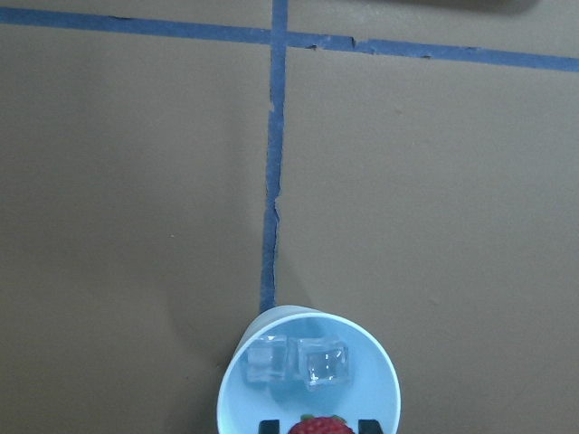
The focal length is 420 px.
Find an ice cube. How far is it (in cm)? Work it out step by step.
Position in the image: (268, 350)
Edges: (247, 358), (286, 358)
Span in pixels = 286 − 247 = 39 px
Actual span ≈ 2.2 cm
Depth = focal length × actual span / span in pixels = 420 × 2.2 / 39 = 23.7 cm
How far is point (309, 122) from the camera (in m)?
0.264
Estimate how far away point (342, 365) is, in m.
0.226
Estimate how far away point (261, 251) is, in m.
0.258
